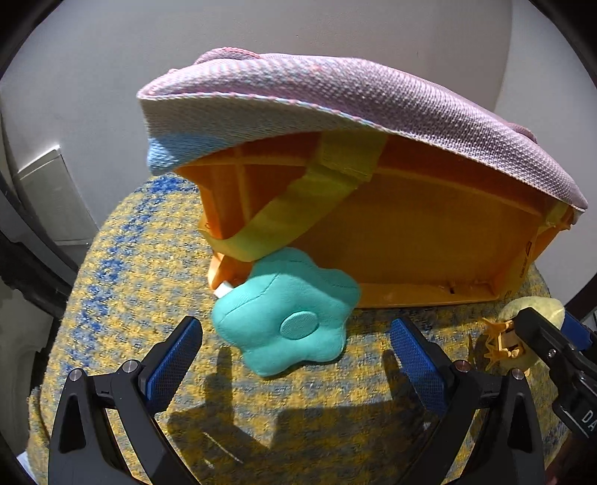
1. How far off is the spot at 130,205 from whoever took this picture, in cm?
21.9
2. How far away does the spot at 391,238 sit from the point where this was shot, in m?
0.121
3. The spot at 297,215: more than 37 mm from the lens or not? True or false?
true
